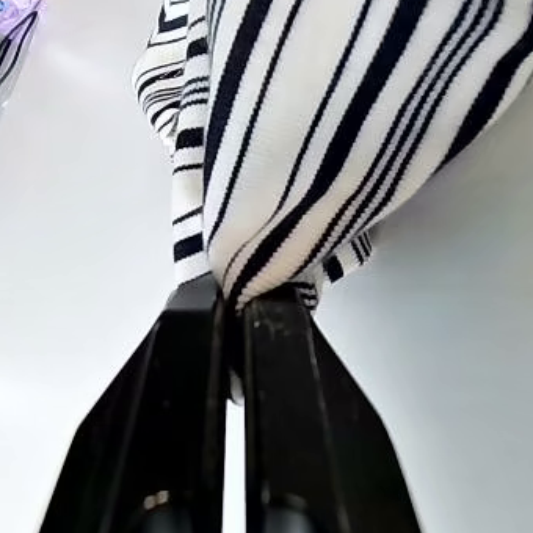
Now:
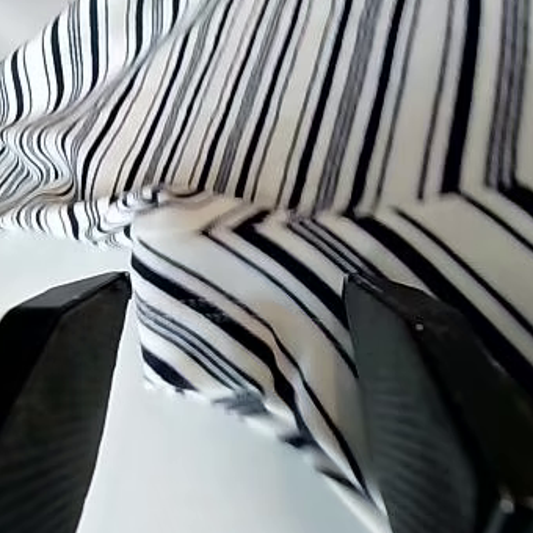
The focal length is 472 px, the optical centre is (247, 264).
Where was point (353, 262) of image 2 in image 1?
moved
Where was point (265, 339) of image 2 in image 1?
moved
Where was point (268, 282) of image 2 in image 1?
moved
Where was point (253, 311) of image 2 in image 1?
moved
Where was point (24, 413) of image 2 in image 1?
on the gripper
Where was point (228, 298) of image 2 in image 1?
moved
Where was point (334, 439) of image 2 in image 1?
moved
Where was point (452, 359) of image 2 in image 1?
on the gripper
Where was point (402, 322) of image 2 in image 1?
on the gripper
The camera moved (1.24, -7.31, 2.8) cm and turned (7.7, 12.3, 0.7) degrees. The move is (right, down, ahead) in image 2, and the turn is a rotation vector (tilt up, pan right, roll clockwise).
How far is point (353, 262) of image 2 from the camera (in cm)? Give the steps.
Match in image 1: it moved, so can't triangulate
Depth by eye ≈ 10.9 cm
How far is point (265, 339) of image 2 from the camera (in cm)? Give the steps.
Match in image 1: it moved, so can't triangulate
Depth by eye ≈ 10.6 cm
